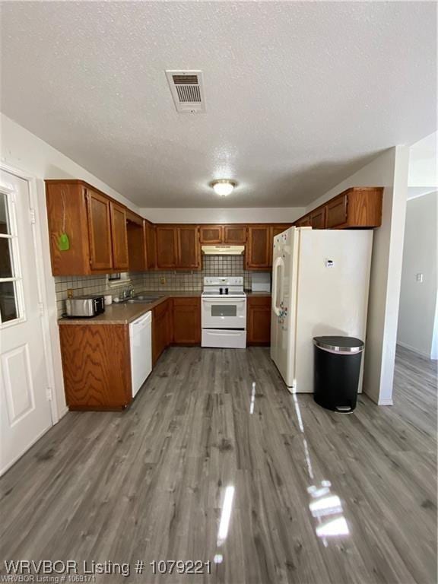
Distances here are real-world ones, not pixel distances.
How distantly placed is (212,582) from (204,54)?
2.54 metres

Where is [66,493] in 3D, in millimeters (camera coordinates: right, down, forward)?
(-967, 1280, 1459)

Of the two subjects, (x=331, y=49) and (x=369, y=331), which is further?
(x=369, y=331)

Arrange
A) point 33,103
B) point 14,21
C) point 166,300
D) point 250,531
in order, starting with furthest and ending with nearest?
point 166,300 → point 33,103 → point 250,531 → point 14,21

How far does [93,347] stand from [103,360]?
0.51ft

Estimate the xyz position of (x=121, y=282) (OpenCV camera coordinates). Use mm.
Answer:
(-1545, -150, 3639)

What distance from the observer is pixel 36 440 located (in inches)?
74.7

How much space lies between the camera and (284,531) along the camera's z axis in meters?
1.25

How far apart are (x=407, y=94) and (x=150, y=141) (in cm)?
186

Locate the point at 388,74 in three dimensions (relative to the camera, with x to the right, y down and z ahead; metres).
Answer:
(0.96, -1.23, 1.30)

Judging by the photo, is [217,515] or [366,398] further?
[366,398]

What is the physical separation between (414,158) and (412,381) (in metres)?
2.58

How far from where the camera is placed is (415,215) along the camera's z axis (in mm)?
3689

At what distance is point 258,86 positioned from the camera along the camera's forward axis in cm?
138

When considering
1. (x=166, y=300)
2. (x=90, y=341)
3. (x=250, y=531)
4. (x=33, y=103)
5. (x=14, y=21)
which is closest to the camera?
(x=14, y=21)

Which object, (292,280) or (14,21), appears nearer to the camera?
(14,21)

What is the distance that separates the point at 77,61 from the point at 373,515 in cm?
299

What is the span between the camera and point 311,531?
1.25m

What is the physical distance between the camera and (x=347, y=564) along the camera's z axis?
1106mm

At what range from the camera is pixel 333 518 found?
1.30 metres

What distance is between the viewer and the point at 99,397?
7.43ft

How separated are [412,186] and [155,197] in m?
3.71

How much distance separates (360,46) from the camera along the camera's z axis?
1.14 m
